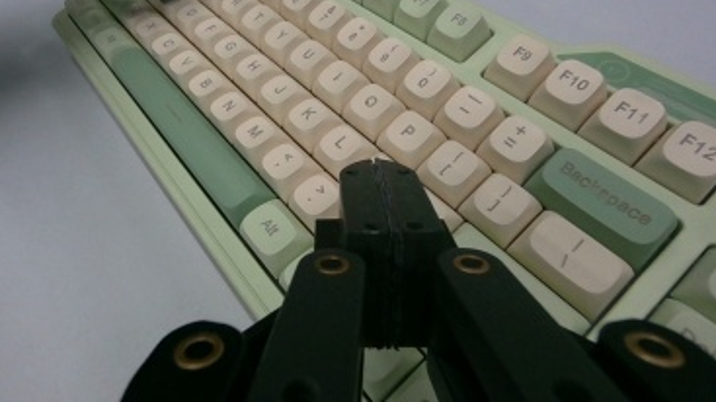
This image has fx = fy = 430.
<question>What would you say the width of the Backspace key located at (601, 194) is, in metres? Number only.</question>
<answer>0.017</answer>
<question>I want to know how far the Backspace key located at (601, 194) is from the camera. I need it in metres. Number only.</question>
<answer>0.117</answer>
